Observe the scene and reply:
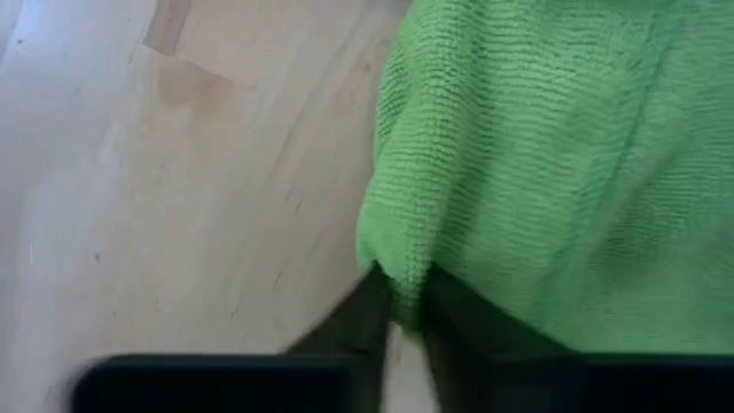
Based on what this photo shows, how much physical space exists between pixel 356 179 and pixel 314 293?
43mm

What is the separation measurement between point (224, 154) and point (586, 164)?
0.380 feet

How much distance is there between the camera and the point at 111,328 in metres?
0.133

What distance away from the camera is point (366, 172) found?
13.2 cm

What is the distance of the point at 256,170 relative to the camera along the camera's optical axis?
131 millimetres

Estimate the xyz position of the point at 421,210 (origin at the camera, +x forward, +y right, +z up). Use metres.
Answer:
(0.094, 0.013, 0.000)

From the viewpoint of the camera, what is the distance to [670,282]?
0.396 ft

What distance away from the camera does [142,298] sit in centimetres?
13.3

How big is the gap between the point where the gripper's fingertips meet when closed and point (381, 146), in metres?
0.040

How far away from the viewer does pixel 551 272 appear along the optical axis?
0.110m

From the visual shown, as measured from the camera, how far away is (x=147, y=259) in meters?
0.132

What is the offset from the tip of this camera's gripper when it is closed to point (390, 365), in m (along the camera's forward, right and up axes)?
(0.024, -0.003, -0.037)

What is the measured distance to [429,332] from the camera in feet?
0.288

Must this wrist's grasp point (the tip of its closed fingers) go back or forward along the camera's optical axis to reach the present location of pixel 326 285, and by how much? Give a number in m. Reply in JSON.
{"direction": "forward", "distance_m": 0.024}

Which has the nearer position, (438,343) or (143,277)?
(438,343)

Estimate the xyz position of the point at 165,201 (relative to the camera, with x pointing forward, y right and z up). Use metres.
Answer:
(0.131, -0.073, 0.003)

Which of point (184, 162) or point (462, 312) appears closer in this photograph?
point (462, 312)

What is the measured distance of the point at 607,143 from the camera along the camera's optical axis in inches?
4.13

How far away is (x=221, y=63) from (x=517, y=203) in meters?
0.109

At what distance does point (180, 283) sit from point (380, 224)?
8.1 centimetres

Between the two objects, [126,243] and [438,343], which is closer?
[438,343]

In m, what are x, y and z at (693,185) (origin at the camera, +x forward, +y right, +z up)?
(0.113, 0.100, 0.008)

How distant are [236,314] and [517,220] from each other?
10.0cm

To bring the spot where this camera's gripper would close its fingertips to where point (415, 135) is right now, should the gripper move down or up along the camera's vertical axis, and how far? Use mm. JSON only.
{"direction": "up", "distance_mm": 38}

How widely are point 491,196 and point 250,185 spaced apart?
0.265 ft
